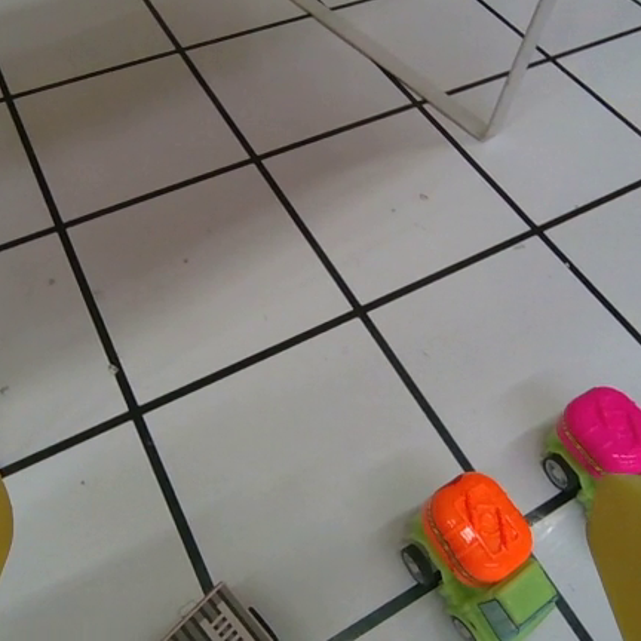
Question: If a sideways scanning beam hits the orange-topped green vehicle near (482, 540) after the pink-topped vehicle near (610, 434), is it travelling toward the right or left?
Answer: left

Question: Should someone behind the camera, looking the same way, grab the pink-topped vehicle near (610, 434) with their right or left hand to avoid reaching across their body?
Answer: right

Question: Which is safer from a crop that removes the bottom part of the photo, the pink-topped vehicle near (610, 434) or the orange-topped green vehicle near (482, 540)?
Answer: the pink-topped vehicle

